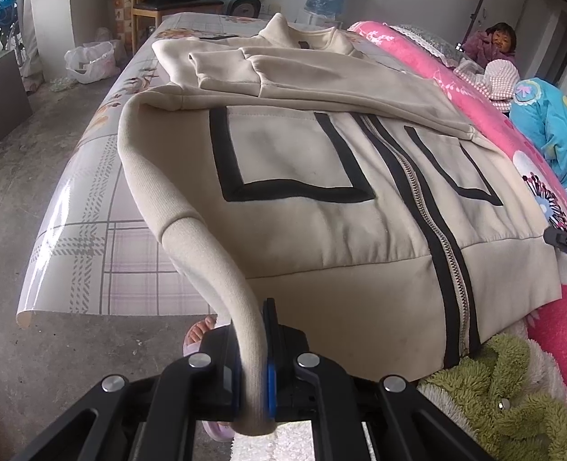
From the viewpoint of this photo, point column 60, row 239 is 0.14m away.
The direct distance between point column 176, row 130 and point column 60, row 239 works out to 0.13m.
The camera sees point column 247, row 256 at a depth of 0.16m.
Looking through the camera, point column 309, row 233 is about 0.17m away.
The estimated distance from point column 250, row 431 to point column 367, row 296 is 0.11m.
Point column 316, row 400 has a depth from the camera of 0.07m.
Looking through the camera, point column 176, row 130 is about 0.21m away.
The distance between the lens and point column 250, row 431 is 0.07m.
